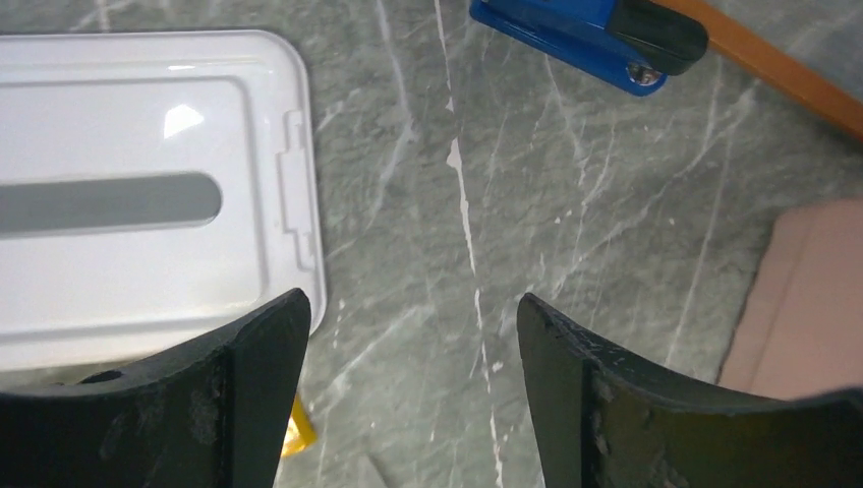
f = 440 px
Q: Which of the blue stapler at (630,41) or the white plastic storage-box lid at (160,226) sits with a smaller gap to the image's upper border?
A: The blue stapler
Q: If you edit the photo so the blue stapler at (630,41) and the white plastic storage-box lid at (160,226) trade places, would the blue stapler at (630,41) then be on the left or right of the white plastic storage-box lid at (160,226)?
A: Left
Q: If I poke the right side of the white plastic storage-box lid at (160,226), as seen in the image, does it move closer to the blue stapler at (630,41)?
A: No
